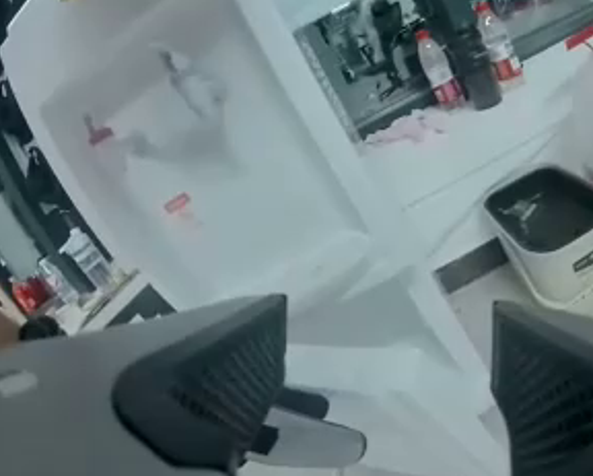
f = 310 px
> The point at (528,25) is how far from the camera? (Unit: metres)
0.720 metres.
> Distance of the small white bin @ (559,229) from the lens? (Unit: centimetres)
48.9 centimetres.
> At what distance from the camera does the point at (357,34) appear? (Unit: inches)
31.6 inches.
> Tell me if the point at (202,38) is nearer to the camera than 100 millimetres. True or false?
False.
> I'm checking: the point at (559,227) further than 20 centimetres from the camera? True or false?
True.
